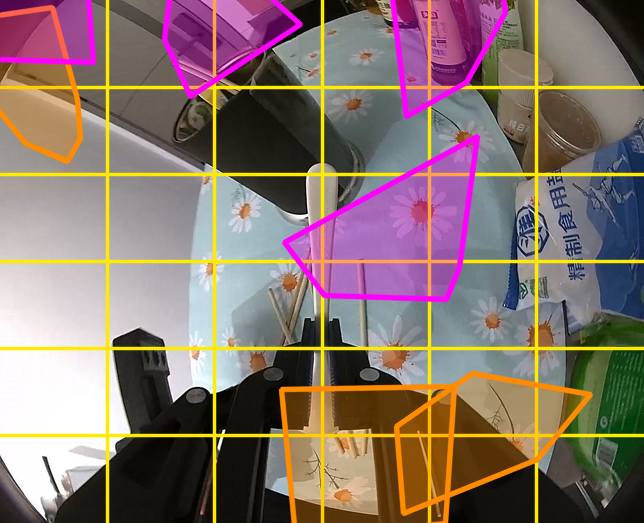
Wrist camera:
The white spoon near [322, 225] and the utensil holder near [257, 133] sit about 0.087 meters from each other.
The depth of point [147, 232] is 1.248 meters.
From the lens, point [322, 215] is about 0.123 meters away.
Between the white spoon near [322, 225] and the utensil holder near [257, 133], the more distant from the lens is the utensil holder.
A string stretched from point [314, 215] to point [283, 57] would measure 0.543 meters.
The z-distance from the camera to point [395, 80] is 0.256 meters.
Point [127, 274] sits 1.099 meters from the camera.
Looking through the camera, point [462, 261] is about 0.188 meters away.
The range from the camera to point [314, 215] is 0.123 meters.
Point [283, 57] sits 0.410 meters from the camera.
